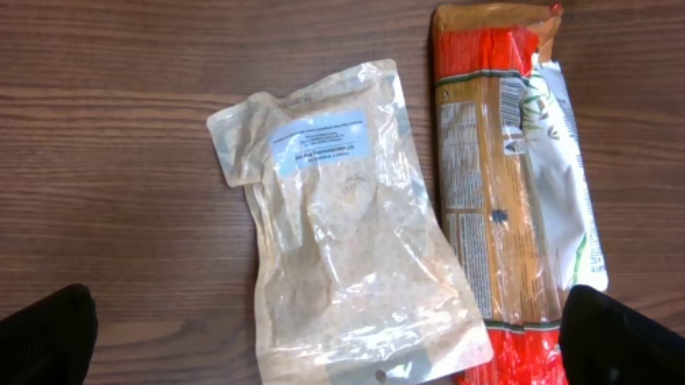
(1) Would a robot that believes the black barcode at x=511, y=83 is further left than the pale blue label at x=320, y=139 in this view be mistaken?
Solution: Yes
(2) Would cropping away the left half of this picture keep the black barcode at x=511, y=83 in view?
Solution: Yes
